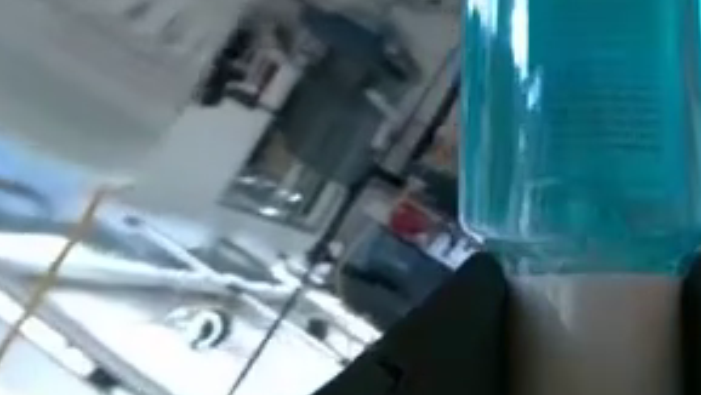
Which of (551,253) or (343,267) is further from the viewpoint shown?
(343,267)

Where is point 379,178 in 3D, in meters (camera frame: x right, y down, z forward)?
(0.126, -0.078, 3.147)

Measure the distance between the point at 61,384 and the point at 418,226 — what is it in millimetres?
1927

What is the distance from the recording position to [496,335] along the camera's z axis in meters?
0.086

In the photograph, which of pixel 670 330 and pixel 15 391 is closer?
pixel 670 330

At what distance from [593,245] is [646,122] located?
0.62 inches

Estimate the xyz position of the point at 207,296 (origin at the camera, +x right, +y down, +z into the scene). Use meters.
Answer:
(-0.643, 0.461, 3.954)

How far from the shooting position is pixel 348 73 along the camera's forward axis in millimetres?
3802

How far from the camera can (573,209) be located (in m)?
0.087

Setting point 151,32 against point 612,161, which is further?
point 151,32

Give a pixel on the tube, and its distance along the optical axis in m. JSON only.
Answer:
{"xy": [590, 1], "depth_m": 0.090}

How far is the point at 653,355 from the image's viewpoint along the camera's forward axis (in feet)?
0.284

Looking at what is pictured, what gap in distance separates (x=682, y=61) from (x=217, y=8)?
0.225 m

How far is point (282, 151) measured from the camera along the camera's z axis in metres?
3.974

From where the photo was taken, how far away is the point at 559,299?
0.088m

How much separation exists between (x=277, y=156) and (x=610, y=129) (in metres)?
3.918

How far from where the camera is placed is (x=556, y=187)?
88 mm

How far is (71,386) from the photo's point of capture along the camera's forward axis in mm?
3960
